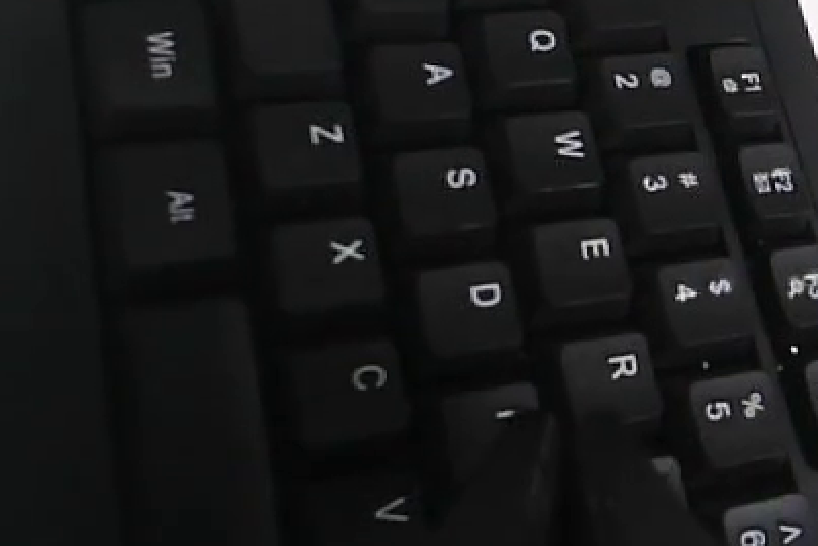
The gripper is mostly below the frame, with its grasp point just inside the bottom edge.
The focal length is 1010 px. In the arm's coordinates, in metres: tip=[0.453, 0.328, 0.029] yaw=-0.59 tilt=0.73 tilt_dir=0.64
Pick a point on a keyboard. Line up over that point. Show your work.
Keyboard: pixel (356, 158)
Going straight down, the gripper lands at: (511, 544)
Error right in the image ≈ -0.025 m
Error up in the image ≈ 0.055 m
Image right, in the arm's axes = (cos(yaw), sin(yaw)) = (cos(-0.59), sin(-0.59)) = (0.831, -0.556)
Image up, in the arm's axes = (-sin(yaw), cos(yaw)) = (0.556, 0.831)
Move = error right * image right + error up * image up = -0.025 * (0.831, -0.556) + 0.055 * (0.556, 0.831) = (0.010, 0.060) m
New position = tip + move = (0.453, 0.328) + (0.010, 0.060) = (0.463, 0.388) m
Distance to move = sqrt(0.010^2 + 0.060^2) = 0.061 m
Already lined up (within 0.02 m)? 0.061 >= 0.02, so no
